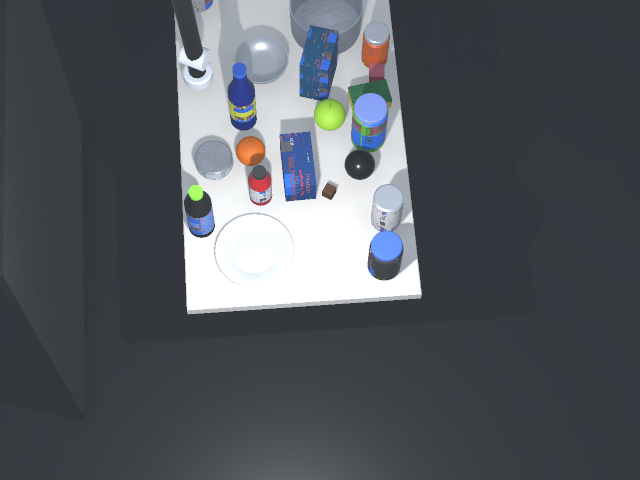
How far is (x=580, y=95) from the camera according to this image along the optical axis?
158.39 inches

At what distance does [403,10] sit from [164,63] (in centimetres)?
74.0

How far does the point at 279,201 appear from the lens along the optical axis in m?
3.030

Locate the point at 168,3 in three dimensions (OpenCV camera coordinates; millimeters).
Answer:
(-459, -717, 4127)

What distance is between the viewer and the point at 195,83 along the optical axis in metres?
3.104

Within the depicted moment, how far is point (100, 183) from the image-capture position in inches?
153.42

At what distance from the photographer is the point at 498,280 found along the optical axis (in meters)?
3.798

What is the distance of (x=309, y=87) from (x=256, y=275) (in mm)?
455

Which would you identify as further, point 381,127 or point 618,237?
point 618,237

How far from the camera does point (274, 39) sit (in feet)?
10.325

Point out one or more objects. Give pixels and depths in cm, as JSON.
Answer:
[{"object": "bowl", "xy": [262, 58], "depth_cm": 316.3}, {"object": "ball", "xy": [359, 164], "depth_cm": 299.5}]

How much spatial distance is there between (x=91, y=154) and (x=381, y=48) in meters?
1.189

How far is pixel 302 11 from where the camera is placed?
126.48 inches

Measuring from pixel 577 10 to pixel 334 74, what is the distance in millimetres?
1274

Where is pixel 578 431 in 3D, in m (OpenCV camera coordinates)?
(0.691, 0.512, 3.637)

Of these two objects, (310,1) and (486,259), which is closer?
(310,1)

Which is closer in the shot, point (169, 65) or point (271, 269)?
point (271, 269)

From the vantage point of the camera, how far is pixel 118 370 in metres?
3.687
